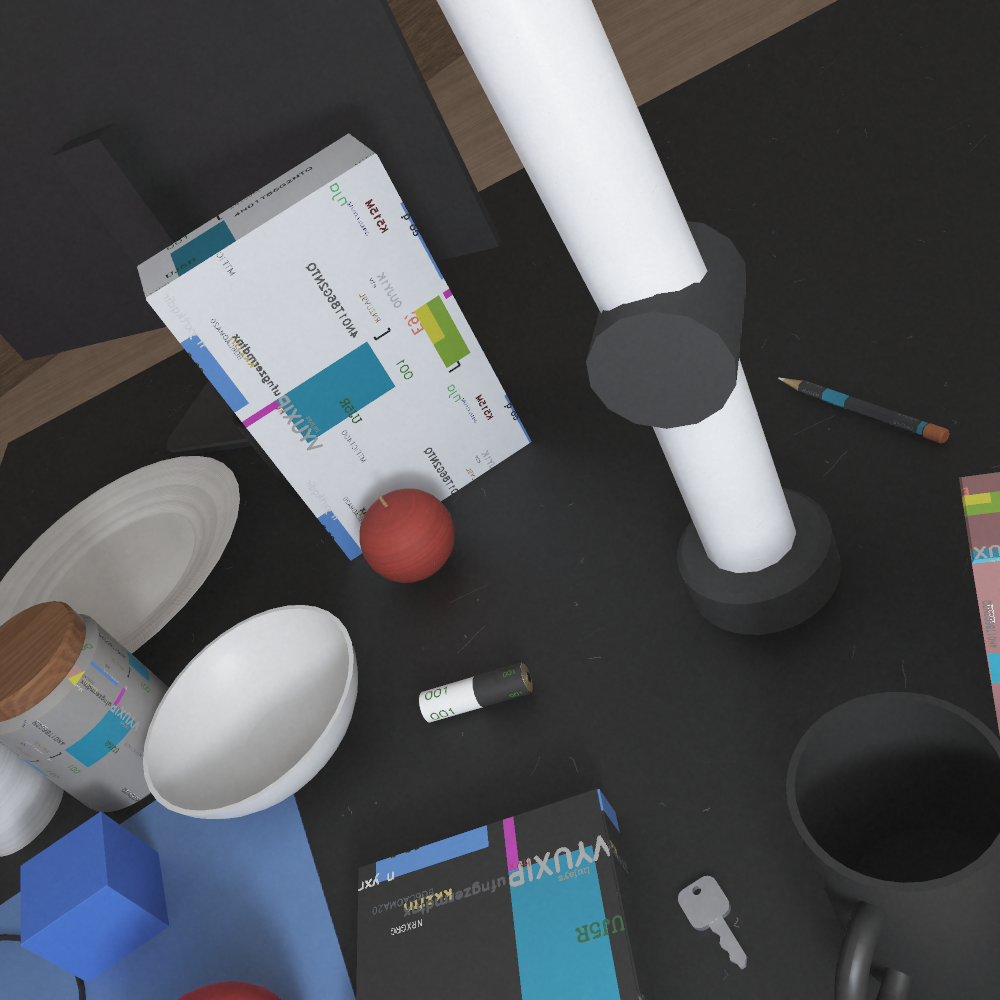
- Which of these is closer to the viewer: the box near (336, 339) or the plate near (131, 548)?
(A) the box (B) the plate
- (A) the box
- Which would the camera see as farther away: the pencil near (871, 410) or the spot at (296, 516)?
(A) the spot at (296, 516) (B) the pencil near (871, 410)
- (A) the spot at (296, 516)
- Is the jar near (76, 705) less than 0.4 m from the camera?
(A) No (B) Yes
- (A) No
- Tell me which of the spot at (379, 108) and the spot at (474, 919) sits nearer to the lens.
(A) the spot at (379, 108) (B) the spot at (474, 919)
- (B) the spot at (474, 919)
- Quick one: depth of the spot at (442, 100)?
(A) 5.283 m (B) 1.289 m (C) 3.301 m (D) 2.063 m
- (C) 3.301 m
